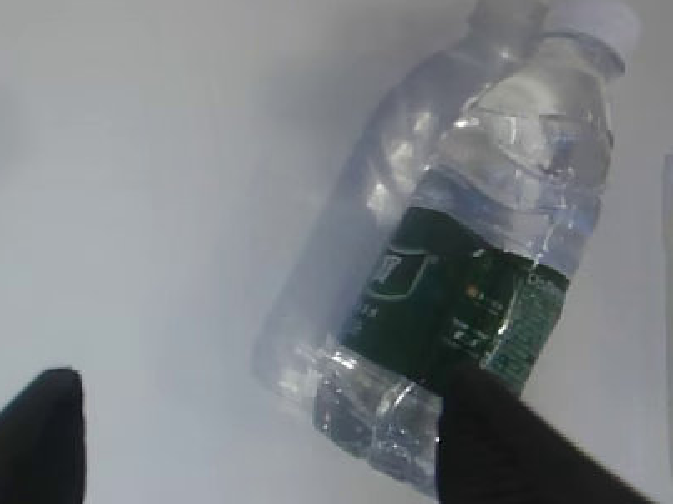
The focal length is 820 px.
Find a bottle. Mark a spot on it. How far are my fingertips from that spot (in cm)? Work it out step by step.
Where the fingertips would meet: pixel (261, 426), depth ≈ 12.0 cm
Bottle: pixel (473, 271), depth ≈ 25.7 cm
Forward = object depth - fingertip depth = 25.7 - 12.0 = 13.7 cm
Right of the fingertips ≈ 6.9 cm
Down from the fingertips ≈ -1.3 cm
Straight-line distance = √(forward² + right² + down²) = √(13.7² + 6.9² + (-1.3)²) = 15.4 cm
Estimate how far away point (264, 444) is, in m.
0.306
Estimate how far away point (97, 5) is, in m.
0.314
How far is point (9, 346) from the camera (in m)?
0.302
